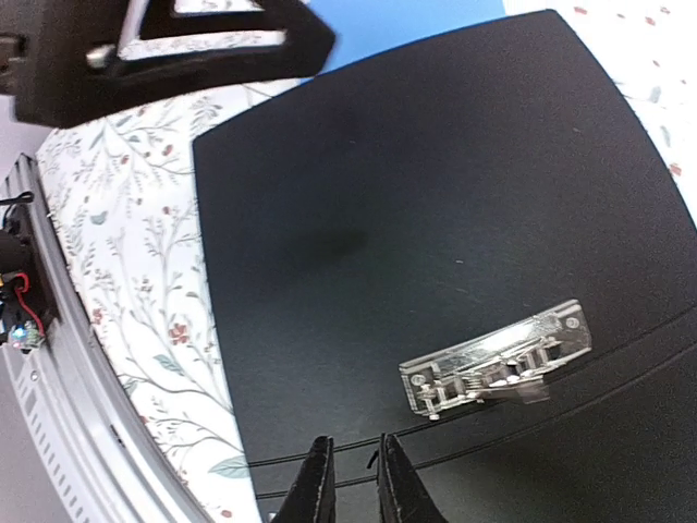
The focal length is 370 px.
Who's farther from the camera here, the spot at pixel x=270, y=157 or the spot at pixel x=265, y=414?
The spot at pixel x=270, y=157.

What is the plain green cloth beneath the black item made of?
The surface beneath the black item is not plain green; it is white with a floral and leaf pattern.

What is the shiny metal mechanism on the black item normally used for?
Holding papers in place.

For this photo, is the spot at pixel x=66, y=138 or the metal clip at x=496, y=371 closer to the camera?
The metal clip at x=496, y=371.

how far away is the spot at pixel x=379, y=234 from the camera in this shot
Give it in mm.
206 millimeters.

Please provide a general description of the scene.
A large black binder or folder-like item lies open on a white surface decorated with a floral and leaf pattern, with a shiny metal mechanism attached to it. Dark gripper parts appear at the upper left and at the bottom, and part of a blue item is visible at the top. A silver metal rail with some wiring runs along the left side.

